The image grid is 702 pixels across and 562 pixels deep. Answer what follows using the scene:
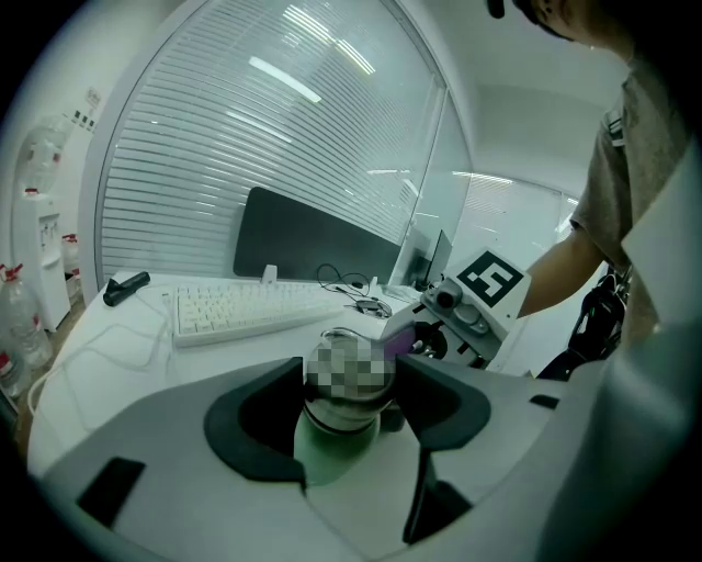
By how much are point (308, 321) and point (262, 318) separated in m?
0.10

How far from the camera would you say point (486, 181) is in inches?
63.90

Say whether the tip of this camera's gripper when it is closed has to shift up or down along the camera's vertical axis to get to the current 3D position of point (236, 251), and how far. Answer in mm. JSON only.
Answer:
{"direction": "up", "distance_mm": 126}

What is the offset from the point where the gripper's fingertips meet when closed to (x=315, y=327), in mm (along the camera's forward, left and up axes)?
(234, 83, -50)

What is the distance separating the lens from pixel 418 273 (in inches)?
49.85

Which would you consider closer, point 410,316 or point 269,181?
point 410,316

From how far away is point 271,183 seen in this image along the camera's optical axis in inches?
15.98

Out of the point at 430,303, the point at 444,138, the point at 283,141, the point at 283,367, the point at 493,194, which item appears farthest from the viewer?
the point at 493,194

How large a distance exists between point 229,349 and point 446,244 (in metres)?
1.49

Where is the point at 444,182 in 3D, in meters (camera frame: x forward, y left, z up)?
(1.175, -0.802, 0.824)

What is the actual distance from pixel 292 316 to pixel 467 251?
2217mm

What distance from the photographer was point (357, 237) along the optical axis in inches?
25.93

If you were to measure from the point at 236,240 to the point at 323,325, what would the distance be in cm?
32.6

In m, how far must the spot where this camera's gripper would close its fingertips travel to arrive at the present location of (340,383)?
0.04

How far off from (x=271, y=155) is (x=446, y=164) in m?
1.40

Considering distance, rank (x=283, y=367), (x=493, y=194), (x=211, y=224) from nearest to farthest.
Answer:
(x=283, y=367)
(x=211, y=224)
(x=493, y=194)

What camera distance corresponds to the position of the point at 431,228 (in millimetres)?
1277

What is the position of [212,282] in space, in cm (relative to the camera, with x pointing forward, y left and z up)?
(34.6, 34.6, -0.7)

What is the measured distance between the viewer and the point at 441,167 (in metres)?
1.04

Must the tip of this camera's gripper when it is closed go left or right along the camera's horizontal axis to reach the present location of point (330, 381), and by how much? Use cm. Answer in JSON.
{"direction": "left", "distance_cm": 1.8}

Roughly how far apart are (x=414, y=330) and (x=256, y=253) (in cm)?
42.9

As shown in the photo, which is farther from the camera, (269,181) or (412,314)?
(269,181)

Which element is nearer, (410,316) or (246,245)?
(410,316)

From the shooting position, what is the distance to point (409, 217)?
96.4cm

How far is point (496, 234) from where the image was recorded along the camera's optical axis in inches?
62.60

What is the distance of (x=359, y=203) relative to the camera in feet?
2.15

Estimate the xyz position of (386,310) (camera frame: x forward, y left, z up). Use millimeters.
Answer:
(517, -117, -97)
